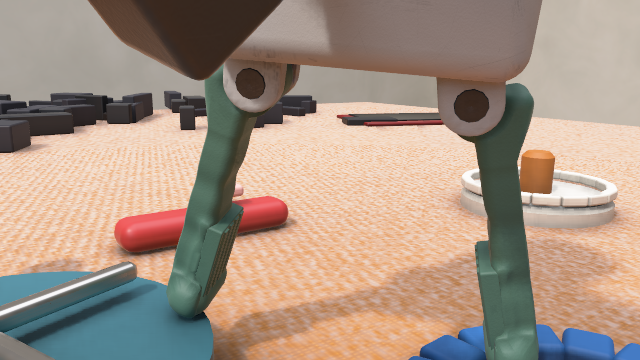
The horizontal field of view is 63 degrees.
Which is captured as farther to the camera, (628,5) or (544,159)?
(628,5)

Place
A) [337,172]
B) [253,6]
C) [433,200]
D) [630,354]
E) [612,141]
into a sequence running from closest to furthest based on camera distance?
[253,6] < [630,354] < [433,200] < [337,172] < [612,141]

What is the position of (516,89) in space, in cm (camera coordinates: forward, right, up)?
(14.9, 5.6, 2.6)

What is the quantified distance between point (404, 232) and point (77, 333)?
23.9cm

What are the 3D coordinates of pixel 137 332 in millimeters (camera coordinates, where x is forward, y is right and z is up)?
(185, -64, -54)

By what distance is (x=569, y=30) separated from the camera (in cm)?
323.6

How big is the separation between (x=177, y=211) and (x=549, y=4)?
3541 mm

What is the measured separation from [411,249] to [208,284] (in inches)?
6.95

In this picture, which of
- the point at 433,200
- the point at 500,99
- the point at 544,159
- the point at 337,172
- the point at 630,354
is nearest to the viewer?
the point at 500,99

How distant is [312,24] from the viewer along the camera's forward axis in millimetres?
133

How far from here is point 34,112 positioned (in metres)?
0.895

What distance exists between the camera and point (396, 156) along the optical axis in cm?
69.4

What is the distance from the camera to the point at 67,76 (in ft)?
8.291

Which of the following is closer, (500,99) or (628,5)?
(500,99)

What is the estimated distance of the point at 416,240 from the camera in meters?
0.355

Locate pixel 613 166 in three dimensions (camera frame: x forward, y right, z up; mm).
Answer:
(638, 358, 16)

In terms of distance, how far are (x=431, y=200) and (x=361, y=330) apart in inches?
9.82

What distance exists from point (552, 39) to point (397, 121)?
8.968ft

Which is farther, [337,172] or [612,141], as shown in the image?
[612,141]

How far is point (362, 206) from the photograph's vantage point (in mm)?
441

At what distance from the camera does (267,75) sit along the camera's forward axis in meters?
0.154

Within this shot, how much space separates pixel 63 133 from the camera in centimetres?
87.6

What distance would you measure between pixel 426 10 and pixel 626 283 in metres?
0.236
